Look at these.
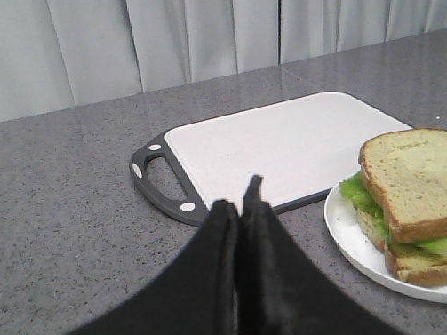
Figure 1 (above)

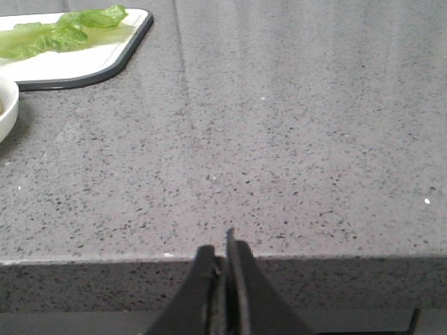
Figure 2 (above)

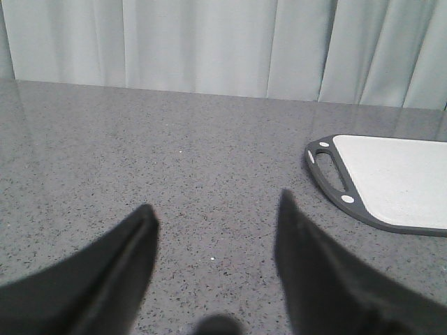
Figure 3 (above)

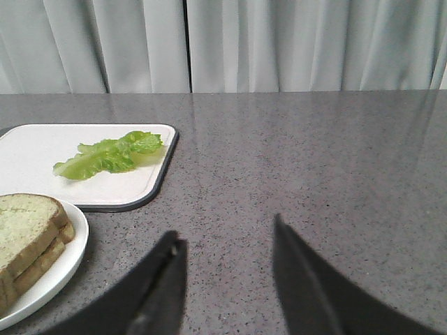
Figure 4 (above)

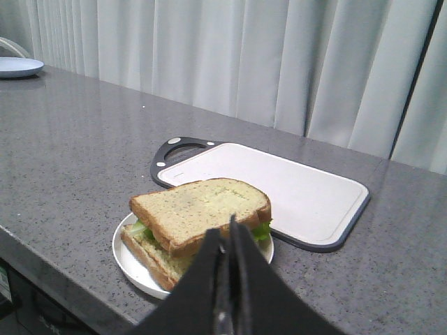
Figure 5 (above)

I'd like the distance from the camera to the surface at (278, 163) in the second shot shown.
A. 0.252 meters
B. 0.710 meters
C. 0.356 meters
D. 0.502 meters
A
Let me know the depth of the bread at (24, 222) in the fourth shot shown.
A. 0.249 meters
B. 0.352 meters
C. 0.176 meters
B
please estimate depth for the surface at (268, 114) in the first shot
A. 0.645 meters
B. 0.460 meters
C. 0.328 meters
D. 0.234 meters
A
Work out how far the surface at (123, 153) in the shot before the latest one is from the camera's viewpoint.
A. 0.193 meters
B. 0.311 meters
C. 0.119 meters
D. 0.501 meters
D
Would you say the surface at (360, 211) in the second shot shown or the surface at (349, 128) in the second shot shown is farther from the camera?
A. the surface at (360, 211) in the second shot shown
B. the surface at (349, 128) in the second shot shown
B
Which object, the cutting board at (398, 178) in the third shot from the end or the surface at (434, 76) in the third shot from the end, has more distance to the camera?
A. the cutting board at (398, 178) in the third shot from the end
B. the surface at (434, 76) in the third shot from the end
B
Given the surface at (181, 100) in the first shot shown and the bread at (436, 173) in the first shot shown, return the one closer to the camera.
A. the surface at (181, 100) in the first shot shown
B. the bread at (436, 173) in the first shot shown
B
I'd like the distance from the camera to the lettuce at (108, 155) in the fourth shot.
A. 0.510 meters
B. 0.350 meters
A
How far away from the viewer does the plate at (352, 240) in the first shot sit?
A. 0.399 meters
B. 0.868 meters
A
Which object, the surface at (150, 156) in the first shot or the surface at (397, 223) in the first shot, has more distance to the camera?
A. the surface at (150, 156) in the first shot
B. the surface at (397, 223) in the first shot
A
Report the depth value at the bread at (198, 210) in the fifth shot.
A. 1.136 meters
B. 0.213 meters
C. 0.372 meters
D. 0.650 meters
C
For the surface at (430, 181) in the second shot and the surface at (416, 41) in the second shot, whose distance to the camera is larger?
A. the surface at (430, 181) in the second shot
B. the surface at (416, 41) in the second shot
B
